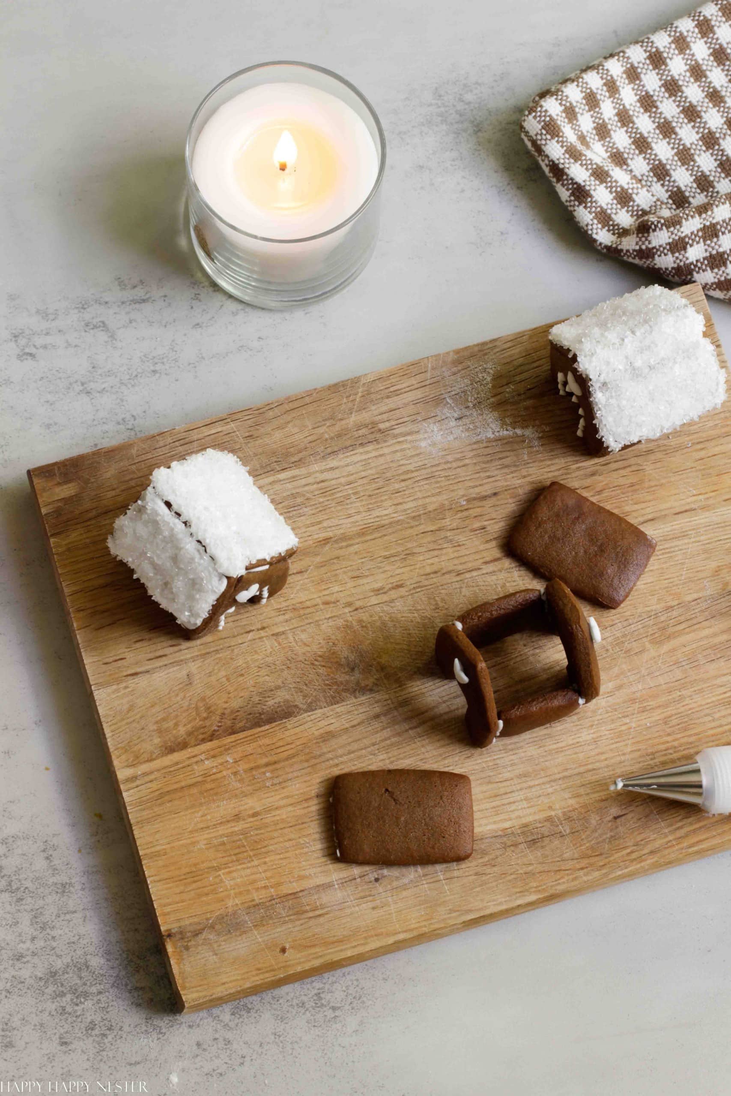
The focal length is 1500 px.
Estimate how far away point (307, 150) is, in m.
0.609
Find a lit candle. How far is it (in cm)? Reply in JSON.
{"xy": [284, 182], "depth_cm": 60.5}
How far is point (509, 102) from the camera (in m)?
0.666
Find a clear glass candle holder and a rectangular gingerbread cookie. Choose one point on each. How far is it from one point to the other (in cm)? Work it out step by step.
Clear glass candle holder: pixel (284, 257), depth ≈ 59.9 cm
Rectangular gingerbread cookie: pixel (582, 545), depth ≈ 59.9 cm
Difference in the image plane ≈ 16.6 cm
Depth difference = 59.9 - 59.9 = 0.0 cm
Total distance = √(difference in the image plane² + depth difference²) = √(16.6² + 0.0²) = 16.6 cm
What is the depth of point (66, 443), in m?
0.631
